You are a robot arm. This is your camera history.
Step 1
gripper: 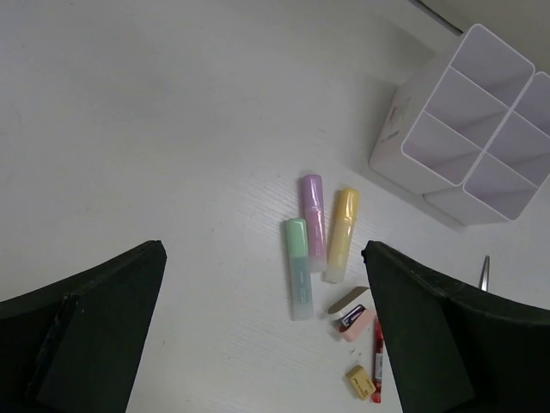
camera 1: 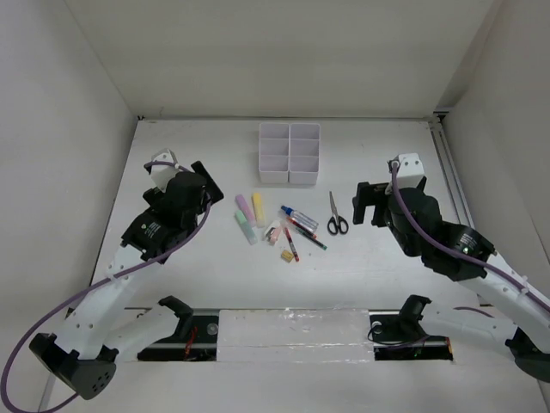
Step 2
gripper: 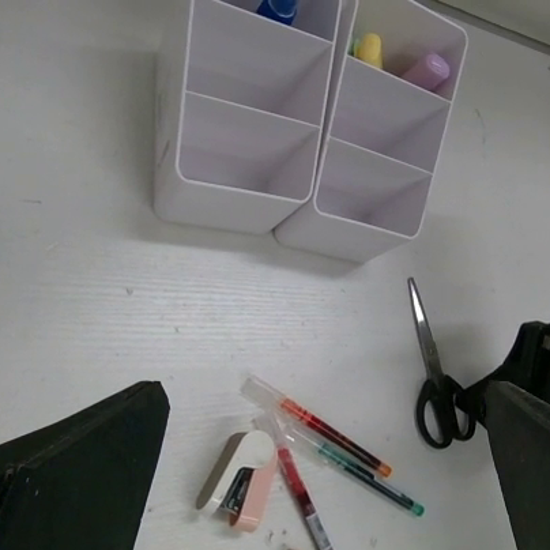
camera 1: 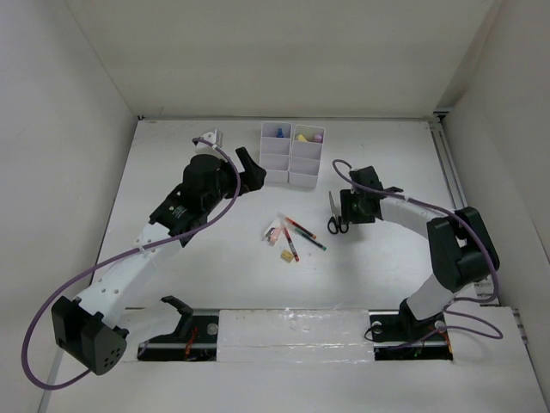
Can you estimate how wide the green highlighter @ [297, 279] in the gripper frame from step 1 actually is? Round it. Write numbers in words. One inch.
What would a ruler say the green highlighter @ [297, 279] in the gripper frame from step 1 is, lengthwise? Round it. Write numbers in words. Five inches.
